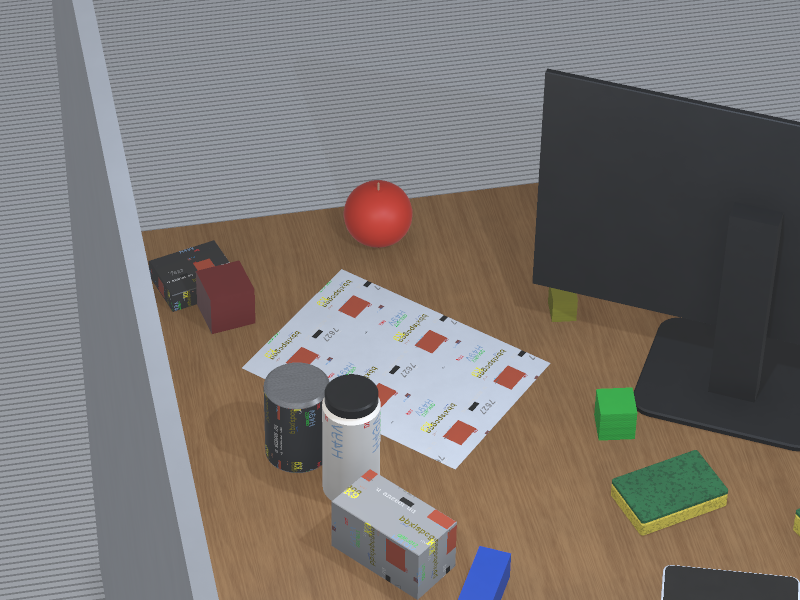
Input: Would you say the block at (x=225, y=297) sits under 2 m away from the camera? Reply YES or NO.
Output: NO
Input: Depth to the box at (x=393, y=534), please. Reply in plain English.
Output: I'd say 3.05 m.
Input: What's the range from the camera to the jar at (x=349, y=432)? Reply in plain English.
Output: That's 3.10 m.
